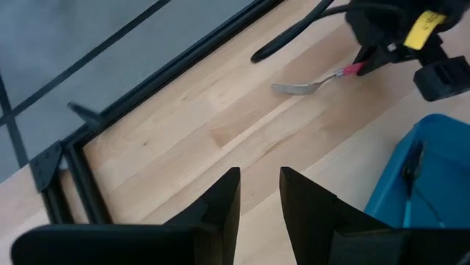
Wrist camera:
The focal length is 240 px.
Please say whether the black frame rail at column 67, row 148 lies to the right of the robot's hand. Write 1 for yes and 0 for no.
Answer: 0
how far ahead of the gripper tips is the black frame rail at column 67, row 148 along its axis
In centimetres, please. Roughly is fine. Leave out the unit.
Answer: 25
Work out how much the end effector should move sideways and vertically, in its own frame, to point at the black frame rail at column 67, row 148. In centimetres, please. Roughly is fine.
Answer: 28 left; 9 down
